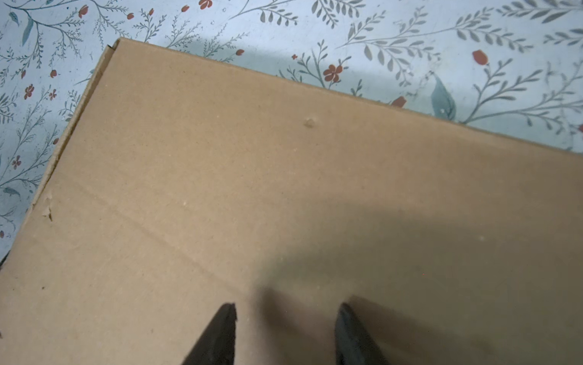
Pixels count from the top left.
What's the range from the camera to the surface at (115, 140) (cm)?
Roughly 15.0 cm.
What's the range from the camera to the surface at (226, 294) (cm)?
Roughly 11.3 cm.
What's the range from the camera to the surface at (501, 294) (cm)?
Roughly 8.6 cm.
What's the range from the camera to the surface at (4, 216) (cm)?
Roughly 25.2 cm.
What's the range from the camera to the surface at (150, 278) (cm)?
Roughly 12.5 cm.
What's the range from the camera to the surface at (343, 228) (cm)?
Roughly 10.4 cm.
How far away from the viewer does the surface at (140, 117) sit (cm)?
Around 14.8 cm.
